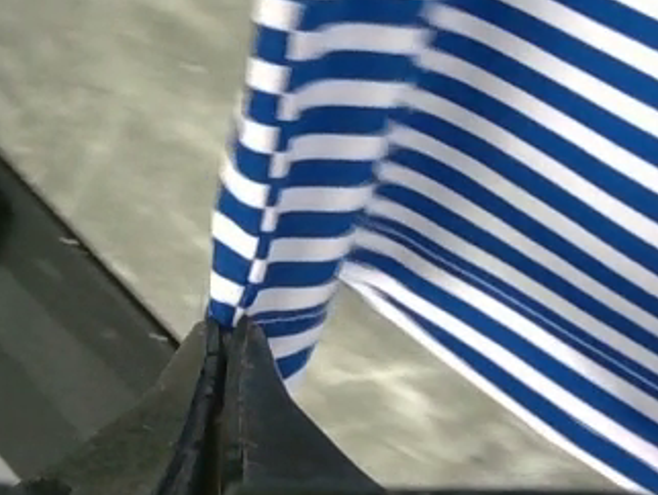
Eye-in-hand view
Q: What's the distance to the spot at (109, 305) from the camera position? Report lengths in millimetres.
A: ~274 mm.
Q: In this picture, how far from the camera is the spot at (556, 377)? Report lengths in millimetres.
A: ~194 mm.
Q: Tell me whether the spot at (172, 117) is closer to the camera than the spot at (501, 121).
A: Nope.
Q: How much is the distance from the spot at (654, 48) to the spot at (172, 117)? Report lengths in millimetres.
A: ~133 mm.
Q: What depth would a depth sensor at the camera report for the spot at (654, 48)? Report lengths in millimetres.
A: ~155 mm.
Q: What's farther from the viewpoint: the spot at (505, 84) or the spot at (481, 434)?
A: The spot at (481, 434).
